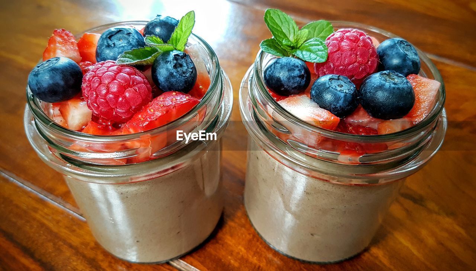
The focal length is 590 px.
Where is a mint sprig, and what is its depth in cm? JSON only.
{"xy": [160, 44], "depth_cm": 20.1}
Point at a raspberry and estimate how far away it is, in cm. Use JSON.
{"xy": [115, 91], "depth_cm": 18.8}
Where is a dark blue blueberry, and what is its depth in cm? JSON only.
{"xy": [387, 95], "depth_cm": 18.7}
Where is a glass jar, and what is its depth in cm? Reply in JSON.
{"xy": [138, 181], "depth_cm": 19.5}
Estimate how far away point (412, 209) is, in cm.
25.1
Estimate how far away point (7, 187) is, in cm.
25.3
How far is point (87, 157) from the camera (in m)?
0.191
